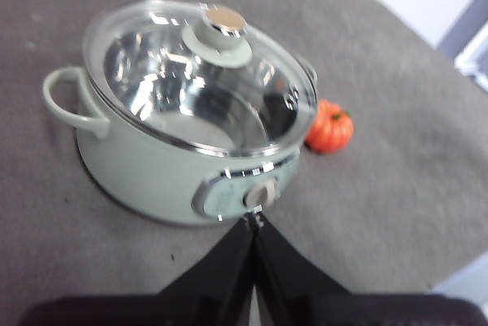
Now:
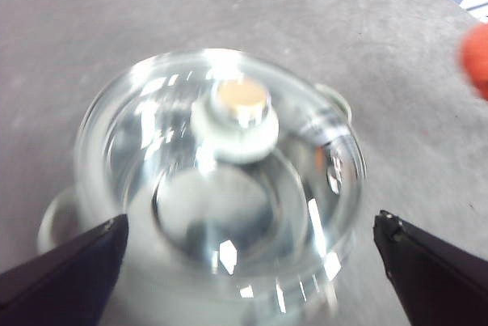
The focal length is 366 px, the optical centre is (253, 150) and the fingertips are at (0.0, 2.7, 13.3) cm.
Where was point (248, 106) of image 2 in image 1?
[229, 27]
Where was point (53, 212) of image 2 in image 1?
[56, 79]
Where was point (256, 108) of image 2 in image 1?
[235, 29]
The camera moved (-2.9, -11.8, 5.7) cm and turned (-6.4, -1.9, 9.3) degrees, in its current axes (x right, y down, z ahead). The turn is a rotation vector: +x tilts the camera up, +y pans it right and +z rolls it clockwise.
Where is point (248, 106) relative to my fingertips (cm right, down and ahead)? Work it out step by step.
In image 1: (229, 27)
Lens distortion: small
Corrected for the turn = (229, 27) rotated by (6.4, 1.9, -9.3) degrees = (217, -15)
Shift in y = -15 - 106 = -121 px
Pixels from centre = -15 - 150 = -165 px
Depth = (focal length * move down - pixels from centre * move ahead) / shift = (366 * (-11.8) - (-165) * 5.7) / (-121) = (-4318.8 - (-940.5)) / (-121) = -3378.3 / (-121) = 27.9 cm
Right of the camera = (x - centre x) * depth / focal length = (248 - 253) * 27.9 / 366 = -0.4 cm
Down from the camera = (y - centre y) * depth / focal length = (106 - 150) * 27.9 / 366 = -3.4 cm
Offset = (right, down, depth) - fingertips = (-0.4, -3.4, 27.9) - (0.0, 2.7, 13.3) = (-0.4, -6.1, 14.6) cm
Between the fingers? no
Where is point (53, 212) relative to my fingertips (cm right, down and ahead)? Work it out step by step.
In image 1: (56, 79)
Lens distortion: small
Corrected for the turn = (56, 79) rotated by (6.4, 1.9, -9.3) degrees = (55, 70)
Shift in y = 70 - 212 = -142 px
Pixels from centre = 70 - 150 = -80 px
Depth = (focal length * move down - pixels from centre * move ahead) / shift = (366 * (-11.8) - (-80) * 5.7) / (-142) = (-4318.8 - (-456)) / (-142) = -3862.8 / (-142) = 27.2 cm
Right of the camera: about -14.7 cm
Down from the camera: about 4.6 cm
Offset = (right, down, depth) - fingertips = (-14.7, 4.6, 27.2) - (0.0, 2.7, 13.3) = (-14.7, 1.9, 13.9) cm
Between the fingers? no
